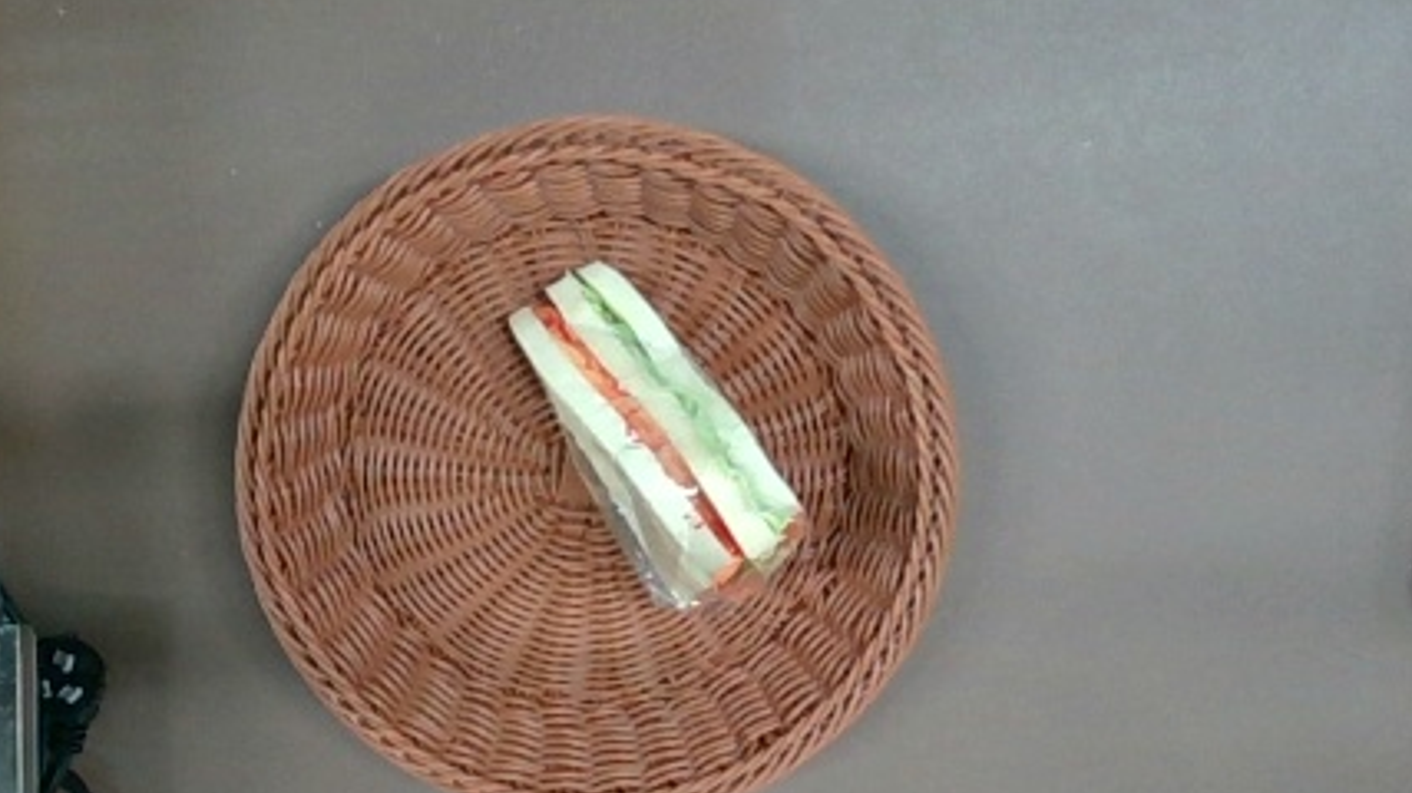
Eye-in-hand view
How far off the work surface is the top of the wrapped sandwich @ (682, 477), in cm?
Its top is 12.6 centimetres up.

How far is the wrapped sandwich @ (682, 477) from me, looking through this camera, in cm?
Maybe 46.4 centimetres.

